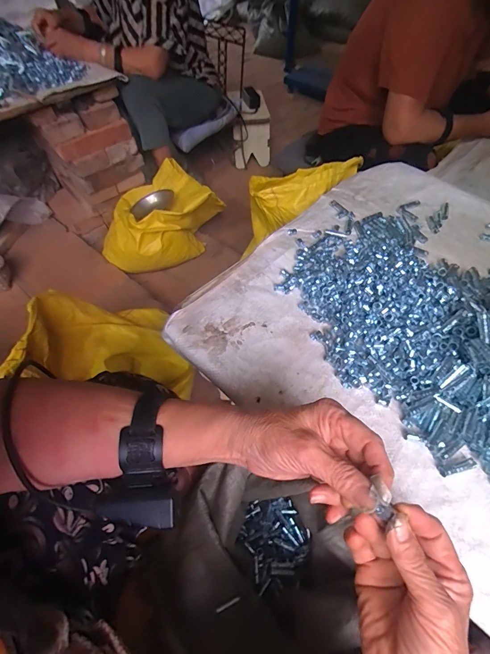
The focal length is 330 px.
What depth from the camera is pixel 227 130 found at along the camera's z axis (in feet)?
5.107

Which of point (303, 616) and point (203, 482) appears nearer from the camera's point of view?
point (303, 616)

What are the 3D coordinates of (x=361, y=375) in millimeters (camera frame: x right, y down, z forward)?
(145, 61, 409)

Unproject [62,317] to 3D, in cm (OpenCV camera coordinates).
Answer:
(-32.8, -1.6, 58.9)

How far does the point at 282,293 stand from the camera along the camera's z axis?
50.1 centimetres

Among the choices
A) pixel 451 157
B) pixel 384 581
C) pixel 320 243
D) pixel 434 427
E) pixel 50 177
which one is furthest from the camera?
pixel 50 177

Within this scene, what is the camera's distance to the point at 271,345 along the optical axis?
0.443 metres

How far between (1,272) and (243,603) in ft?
3.965

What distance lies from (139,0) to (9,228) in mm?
918

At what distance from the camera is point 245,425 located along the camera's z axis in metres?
0.276

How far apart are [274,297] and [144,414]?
27.6 cm

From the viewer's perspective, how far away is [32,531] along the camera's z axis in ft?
1.020

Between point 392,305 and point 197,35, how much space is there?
132.5 centimetres

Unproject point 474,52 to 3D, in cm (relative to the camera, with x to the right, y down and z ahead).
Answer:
(66.3, -79.2, 94.8)

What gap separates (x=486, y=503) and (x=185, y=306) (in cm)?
41.5

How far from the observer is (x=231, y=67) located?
152.6 cm

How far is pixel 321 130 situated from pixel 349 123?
10.9cm

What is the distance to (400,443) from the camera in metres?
0.366

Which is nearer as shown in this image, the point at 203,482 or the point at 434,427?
the point at 434,427

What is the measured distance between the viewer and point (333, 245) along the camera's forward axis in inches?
21.98

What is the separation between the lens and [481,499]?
334mm

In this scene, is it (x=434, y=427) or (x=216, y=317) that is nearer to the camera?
(x=434, y=427)

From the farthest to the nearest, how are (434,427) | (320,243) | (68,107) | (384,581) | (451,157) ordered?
1. (68,107)
2. (451,157)
3. (320,243)
4. (434,427)
5. (384,581)
